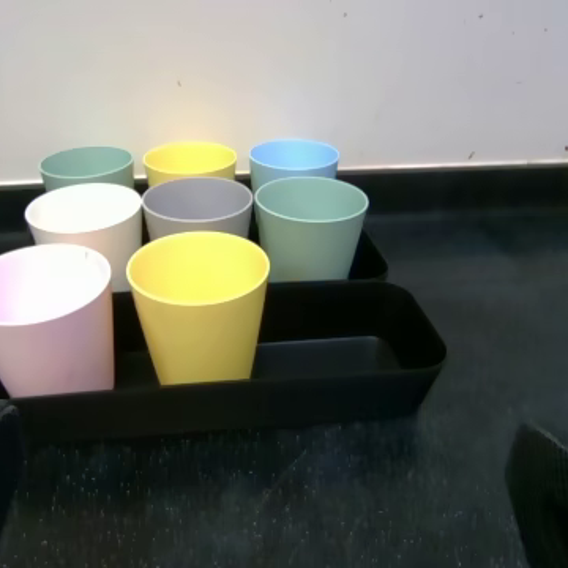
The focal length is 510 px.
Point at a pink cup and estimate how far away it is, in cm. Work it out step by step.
Pixel: (33, 294)
Endpoints: (30, 246), (43, 393)
Span in the image = √((43 - 30)² + (393 - 246)²) = 148 px
Actual span ≈ 8.2 cm
Distance from the camera = focal length · actual span / span in the image = 510 · 8.2 / 148 = 28.3 cm
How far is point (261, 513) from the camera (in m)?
0.246
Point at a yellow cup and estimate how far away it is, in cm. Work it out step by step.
Pixel: (198, 270)
Endpoints: (195, 231), (207, 381)
Span in the image = √((207 - 195)² + (381 - 231)²) = 150 px
Actual span ≈ 8.7 cm
Distance from the camera = focal length · actual span / span in the image = 510 · 8.7 / 150 = 29.6 cm
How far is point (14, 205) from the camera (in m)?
0.462
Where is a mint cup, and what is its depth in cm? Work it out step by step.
Pixel: (300, 227)
Endpoints: (259, 230), (361, 226)
Span in the image = √((361 - 259)² + (230 - 226)²) = 102 px
Actual span ≈ 6.6 cm
Distance from the camera = focal length · actual span / span in the image = 510 · 6.6 / 102 = 33.0 cm
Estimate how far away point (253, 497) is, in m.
0.253
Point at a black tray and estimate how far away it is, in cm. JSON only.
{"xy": [352, 347], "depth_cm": 34.5}
